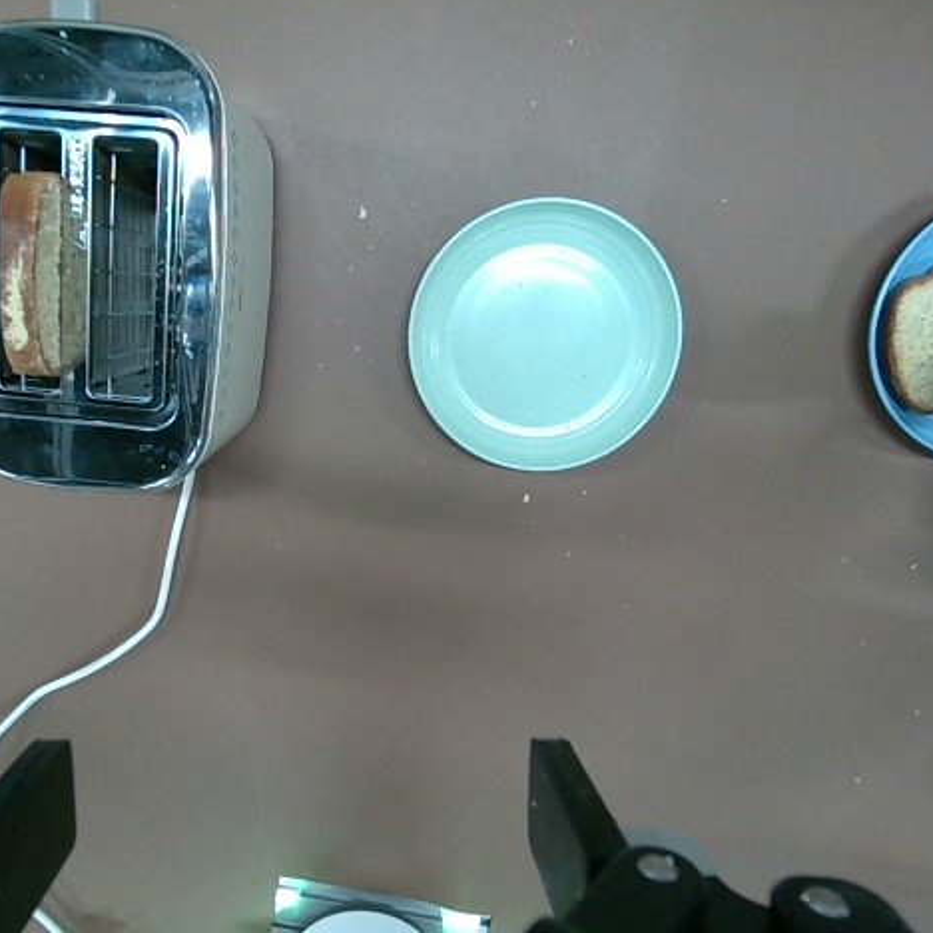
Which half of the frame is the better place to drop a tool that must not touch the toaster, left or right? right
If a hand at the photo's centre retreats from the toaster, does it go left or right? right
